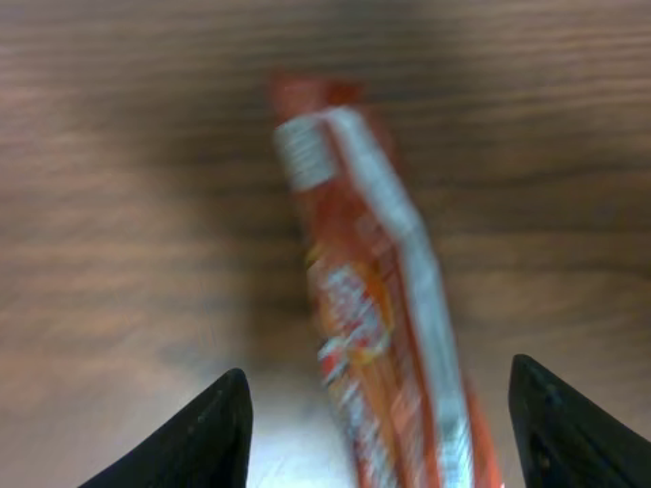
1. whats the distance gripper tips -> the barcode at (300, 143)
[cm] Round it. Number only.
10
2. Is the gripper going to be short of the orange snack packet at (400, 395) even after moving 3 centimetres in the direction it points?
yes
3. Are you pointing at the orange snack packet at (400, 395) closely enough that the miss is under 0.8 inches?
no
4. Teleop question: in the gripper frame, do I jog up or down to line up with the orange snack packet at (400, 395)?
down
